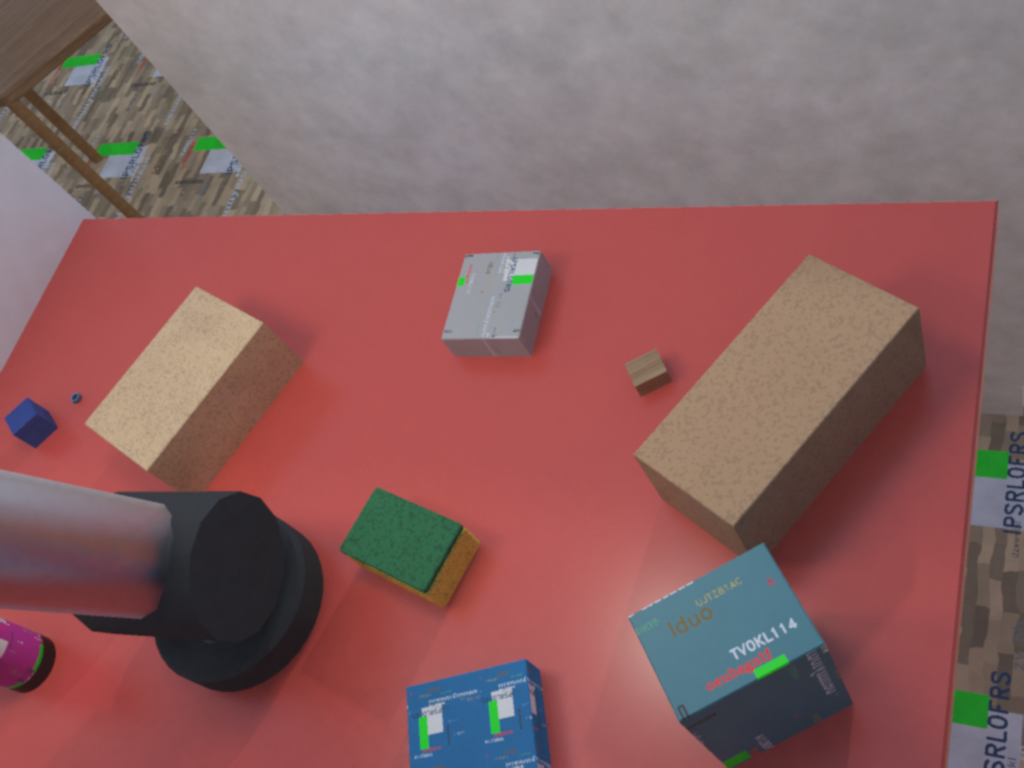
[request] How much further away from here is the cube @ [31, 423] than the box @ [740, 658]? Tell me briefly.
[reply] Approximately 466 millimetres.
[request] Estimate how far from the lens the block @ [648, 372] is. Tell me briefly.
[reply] Around 787 millimetres.
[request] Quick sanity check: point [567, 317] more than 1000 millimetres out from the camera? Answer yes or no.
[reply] no
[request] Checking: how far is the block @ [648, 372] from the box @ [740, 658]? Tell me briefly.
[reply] 284 millimetres
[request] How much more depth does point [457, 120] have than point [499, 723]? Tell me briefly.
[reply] Roughly 552 millimetres farther from the camera.
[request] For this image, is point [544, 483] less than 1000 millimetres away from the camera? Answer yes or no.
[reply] yes
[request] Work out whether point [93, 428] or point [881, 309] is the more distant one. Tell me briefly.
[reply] Point [93, 428] sits farther back.
